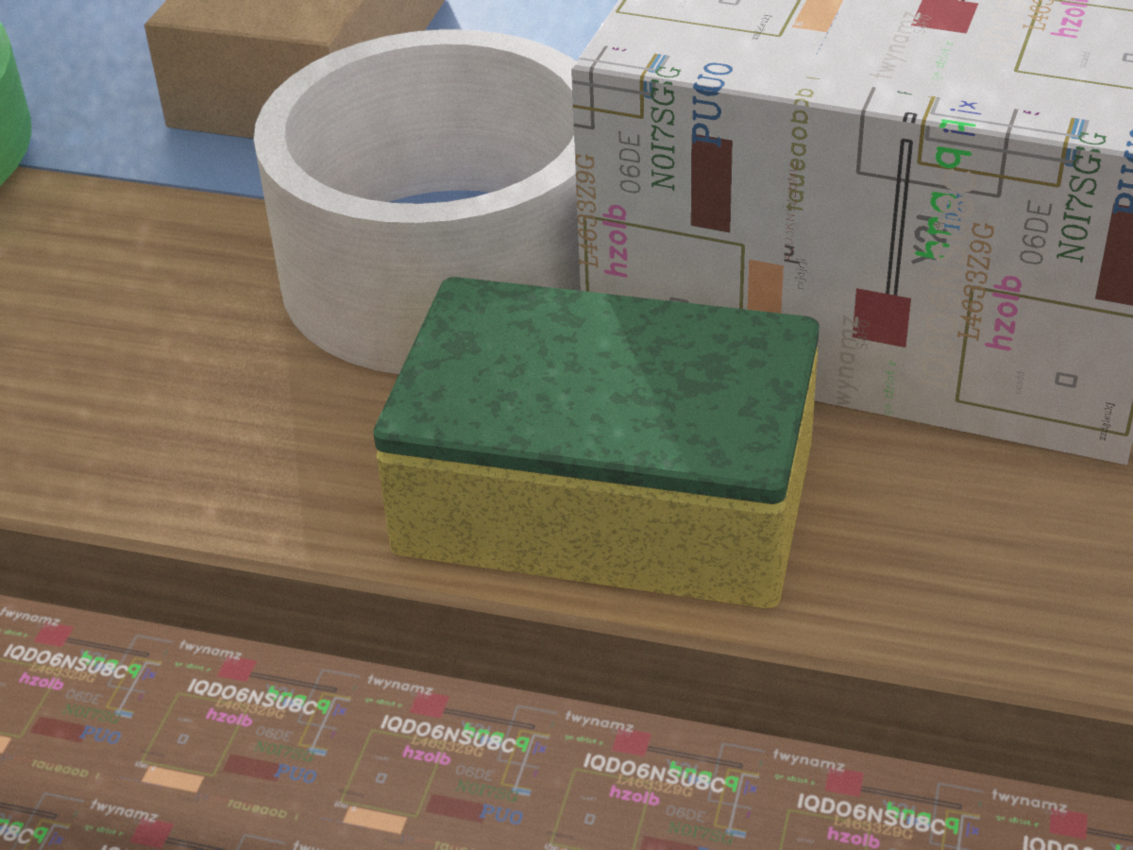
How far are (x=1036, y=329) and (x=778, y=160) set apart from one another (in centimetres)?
7.1

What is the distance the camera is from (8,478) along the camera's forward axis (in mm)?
446

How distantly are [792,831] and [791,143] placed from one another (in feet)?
3.760

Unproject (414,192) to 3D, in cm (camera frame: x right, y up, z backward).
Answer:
(-4.4, 6.7, -52.8)

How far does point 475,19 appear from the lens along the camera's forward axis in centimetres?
60.4

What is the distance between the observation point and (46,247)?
51.8 cm

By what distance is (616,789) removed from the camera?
151.3 cm

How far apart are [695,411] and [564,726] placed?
1198 millimetres

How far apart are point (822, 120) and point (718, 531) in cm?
9.3

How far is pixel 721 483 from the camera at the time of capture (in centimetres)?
38.0

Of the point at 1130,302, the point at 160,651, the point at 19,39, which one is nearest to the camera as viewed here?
the point at 1130,302

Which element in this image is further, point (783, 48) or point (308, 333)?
point (308, 333)

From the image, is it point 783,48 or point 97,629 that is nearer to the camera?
point 783,48

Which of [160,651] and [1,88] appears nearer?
[1,88]

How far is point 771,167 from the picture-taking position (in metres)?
0.412

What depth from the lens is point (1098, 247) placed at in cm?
39.6

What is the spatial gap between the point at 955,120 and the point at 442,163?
178mm

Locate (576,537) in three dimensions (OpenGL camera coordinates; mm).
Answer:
(2, -25, -401)

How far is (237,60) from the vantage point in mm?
535

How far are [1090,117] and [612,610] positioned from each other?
0.488 feet

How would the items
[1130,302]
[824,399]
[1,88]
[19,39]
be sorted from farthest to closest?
[19,39], [1,88], [824,399], [1130,302]

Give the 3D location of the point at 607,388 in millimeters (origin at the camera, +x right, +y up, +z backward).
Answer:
(9, 8, -402)

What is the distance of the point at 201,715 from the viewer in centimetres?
159.0
